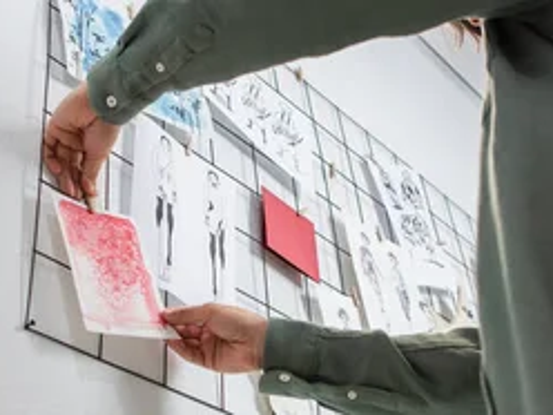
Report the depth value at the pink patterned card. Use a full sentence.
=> The distance from the camera to the pink patterned card comes out to 1.69 m.
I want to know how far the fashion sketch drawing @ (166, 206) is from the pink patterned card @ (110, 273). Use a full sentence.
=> Taking depth into account, the fashion sketch drawing @ (166, 206) and the pink patterned card @ (110, 273) are 0.22 m apart.
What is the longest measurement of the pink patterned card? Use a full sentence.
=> Measured along its longest side, the pink patterned card is about 0.20 m.
